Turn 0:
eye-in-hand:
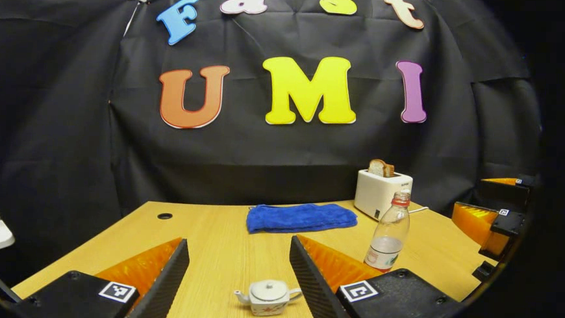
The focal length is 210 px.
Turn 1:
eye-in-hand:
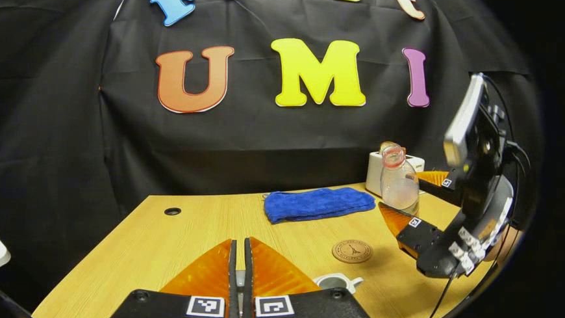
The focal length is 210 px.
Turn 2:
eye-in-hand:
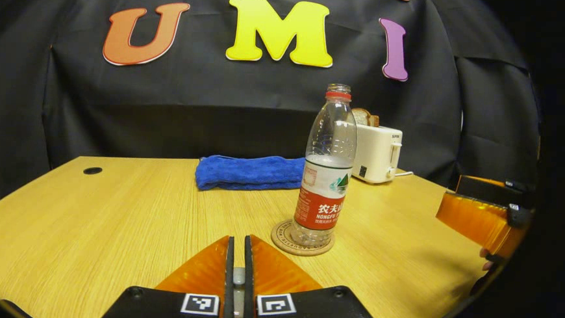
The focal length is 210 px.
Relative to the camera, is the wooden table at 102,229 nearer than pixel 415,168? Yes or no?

yes

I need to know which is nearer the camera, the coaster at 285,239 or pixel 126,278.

Closer: pixel 126,278

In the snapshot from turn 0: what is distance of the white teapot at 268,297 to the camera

Depth: 20.9 cm.

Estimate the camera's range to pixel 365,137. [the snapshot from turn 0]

Close to 71.8 cm.

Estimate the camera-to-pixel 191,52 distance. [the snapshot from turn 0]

I'd say 69.3 cm.

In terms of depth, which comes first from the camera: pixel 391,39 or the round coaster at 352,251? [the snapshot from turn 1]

The round coaster at 352,251 is closer.

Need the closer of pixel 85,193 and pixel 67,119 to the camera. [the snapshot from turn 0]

Pixel 67,119, by the look of it.

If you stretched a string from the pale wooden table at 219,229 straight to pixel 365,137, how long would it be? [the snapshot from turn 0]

Around 60.0 cm, point to point.

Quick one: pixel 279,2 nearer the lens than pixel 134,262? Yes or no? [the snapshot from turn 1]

no

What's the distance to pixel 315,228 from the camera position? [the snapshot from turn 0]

Somewhere near 55.2 cm.

